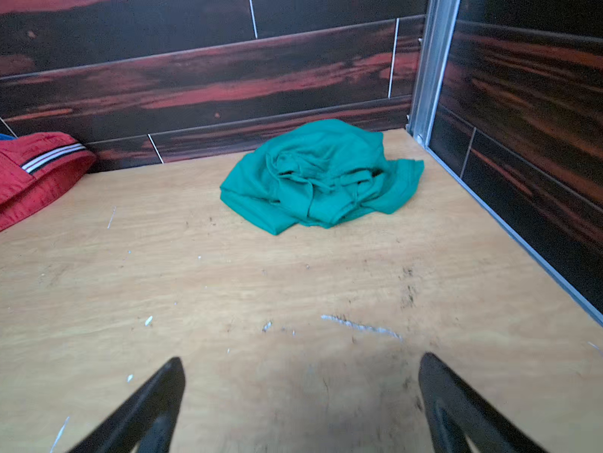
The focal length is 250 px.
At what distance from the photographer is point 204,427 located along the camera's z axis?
0.528 feet

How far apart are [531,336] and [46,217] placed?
574 mm

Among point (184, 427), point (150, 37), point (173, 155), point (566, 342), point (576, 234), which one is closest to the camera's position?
point (184, 427)

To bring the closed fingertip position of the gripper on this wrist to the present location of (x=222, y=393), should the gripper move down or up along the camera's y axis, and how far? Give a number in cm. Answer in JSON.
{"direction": "down", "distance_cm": 5.8}

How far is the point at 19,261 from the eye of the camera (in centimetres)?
29.8

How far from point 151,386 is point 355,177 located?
25.6 cm

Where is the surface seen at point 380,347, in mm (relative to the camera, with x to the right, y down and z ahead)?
(57, 83, 190)

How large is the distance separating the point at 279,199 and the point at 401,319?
16.8cm

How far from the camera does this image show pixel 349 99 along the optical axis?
45.2cm

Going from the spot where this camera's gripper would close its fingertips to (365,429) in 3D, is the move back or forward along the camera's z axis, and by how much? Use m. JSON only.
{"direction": "forward", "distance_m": 0.060}

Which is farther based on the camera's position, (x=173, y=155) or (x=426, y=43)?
(x=173, y=155)

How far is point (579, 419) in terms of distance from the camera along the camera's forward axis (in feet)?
0.501

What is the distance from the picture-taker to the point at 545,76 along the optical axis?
263 millimetres

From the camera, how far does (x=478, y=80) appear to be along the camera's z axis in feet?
1.149

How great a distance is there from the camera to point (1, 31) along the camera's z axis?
34.6 centimetres

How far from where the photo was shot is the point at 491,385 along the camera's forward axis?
0.168 metres

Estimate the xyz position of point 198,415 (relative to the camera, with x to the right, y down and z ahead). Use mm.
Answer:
(-68, 116, 166)

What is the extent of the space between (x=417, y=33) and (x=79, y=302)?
0.563 m

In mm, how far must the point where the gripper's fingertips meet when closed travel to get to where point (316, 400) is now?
94

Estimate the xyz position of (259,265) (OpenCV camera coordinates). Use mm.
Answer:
(-44, 37, 258)

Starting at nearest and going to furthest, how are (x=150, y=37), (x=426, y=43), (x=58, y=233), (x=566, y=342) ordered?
(x=566, y=342) < (x=58, y=233) < (x=150, y=37) < (x=426, y=43)

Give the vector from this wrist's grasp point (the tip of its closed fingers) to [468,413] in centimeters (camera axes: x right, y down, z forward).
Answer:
(4.8, -0.3, -2.6)

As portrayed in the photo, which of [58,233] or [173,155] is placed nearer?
[58,233]

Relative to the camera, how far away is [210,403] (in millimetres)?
171

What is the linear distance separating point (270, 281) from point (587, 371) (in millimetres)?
230

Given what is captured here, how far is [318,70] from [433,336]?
1.308ft

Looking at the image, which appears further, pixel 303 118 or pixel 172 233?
pixel 303 118
